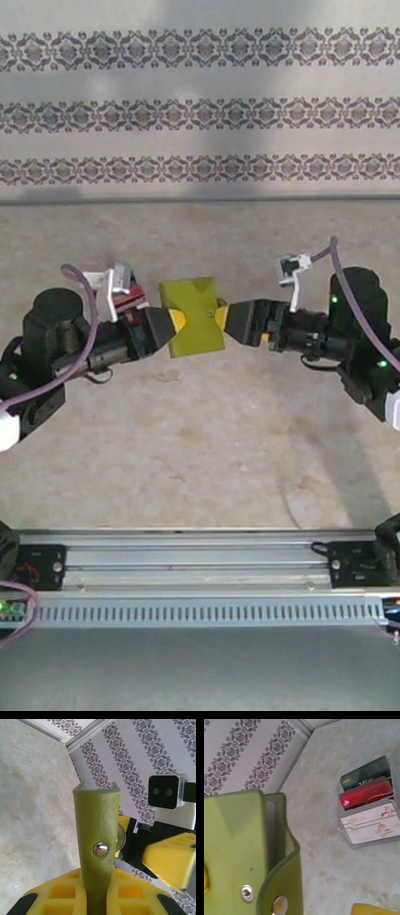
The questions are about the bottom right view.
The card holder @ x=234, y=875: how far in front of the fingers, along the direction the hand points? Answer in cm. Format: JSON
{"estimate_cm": 2.6}

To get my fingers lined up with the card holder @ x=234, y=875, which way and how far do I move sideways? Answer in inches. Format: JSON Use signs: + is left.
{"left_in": 0.8}

